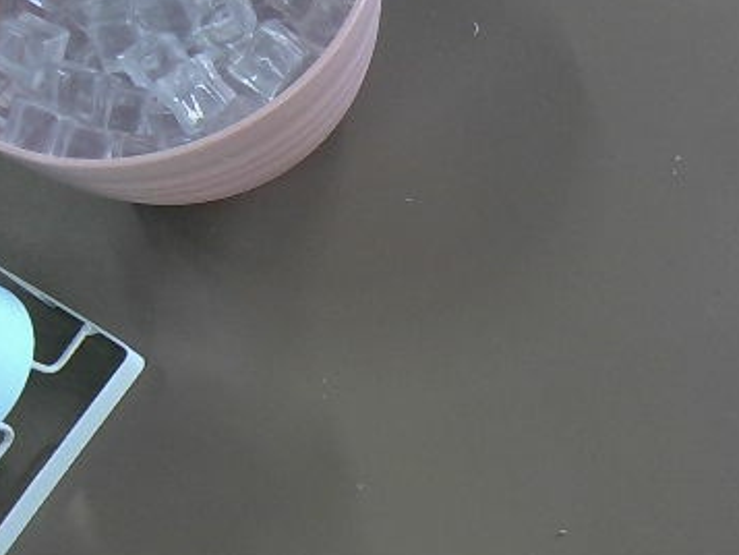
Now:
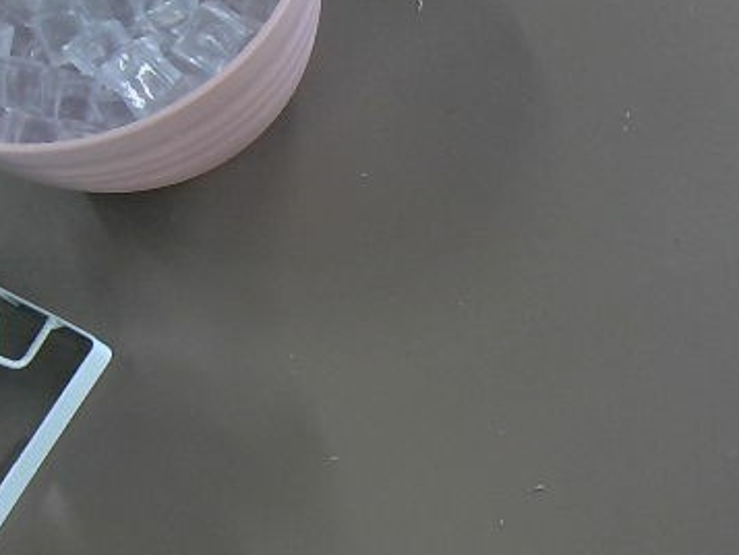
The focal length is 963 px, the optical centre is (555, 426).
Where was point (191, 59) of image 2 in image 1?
[245, 80]
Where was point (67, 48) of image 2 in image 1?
[121, 58]
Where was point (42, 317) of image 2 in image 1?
[78, 323]
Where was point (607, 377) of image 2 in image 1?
[638, 425]
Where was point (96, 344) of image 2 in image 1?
[130, 354]
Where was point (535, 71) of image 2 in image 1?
[587, 106]
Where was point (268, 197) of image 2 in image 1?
[310, 216]
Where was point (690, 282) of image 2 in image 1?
[728, 334]
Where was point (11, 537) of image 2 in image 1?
[33, 541]
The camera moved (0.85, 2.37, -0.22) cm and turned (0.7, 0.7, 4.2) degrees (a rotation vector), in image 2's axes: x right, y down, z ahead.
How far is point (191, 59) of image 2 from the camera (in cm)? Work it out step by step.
In image 1: (245, 80)
Lens distortion: small
Corrected for the turn = (245, 80) rotated by (-0.7, -0.7, -4.2) degrees = (209, 116)
Shift in y = 116 - 59 = 57 px
Pixels from centre = 116 - 426 = -310 px
Depth = (focal length * move down - pixels from centre * move ahead) / shift = (963 * 2.37 - (-310) * (-0.22)) / 57 = (2282.31 - 68.2) / 57 = 2214.11 / 57 = 38.8 cm
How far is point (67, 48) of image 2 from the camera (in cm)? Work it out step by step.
In image 1: (121, 58)
Lens distortion: small
Corrected for the turn = (121, 58) rotated by (-0.7, -0.7, -4.2) degrees = (83, 103)
Shift in y = 103 - 48 = 55 px
Pixels from centre = 103 - 426 = -323 px
Depth = (focal length * move down - pixels from centre * move ahead) / shift = (963 * 2.37 - (-323) * (-0.22)) / 55 = (2282.31 - 71.06) / 55 = 2211.25 / 55 = 40.2 cm
